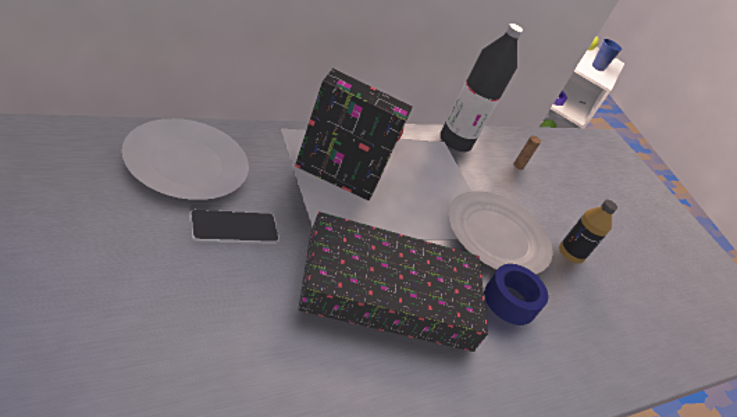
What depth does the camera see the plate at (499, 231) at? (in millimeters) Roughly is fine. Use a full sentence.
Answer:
Seen from the camera, the plate at (499, 231) lies at a depth of 1334 millimetres.
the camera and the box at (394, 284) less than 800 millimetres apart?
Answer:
No.
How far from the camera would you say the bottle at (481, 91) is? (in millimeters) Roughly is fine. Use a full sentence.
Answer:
The z-distance from the camera to the bottle at (481, 91) is 1409 millimetres.
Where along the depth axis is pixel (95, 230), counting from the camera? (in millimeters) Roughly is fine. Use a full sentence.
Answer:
In this image, the depth of pixel (95, 230) is roughly 1006 millimetres.
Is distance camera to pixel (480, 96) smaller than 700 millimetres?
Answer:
No.
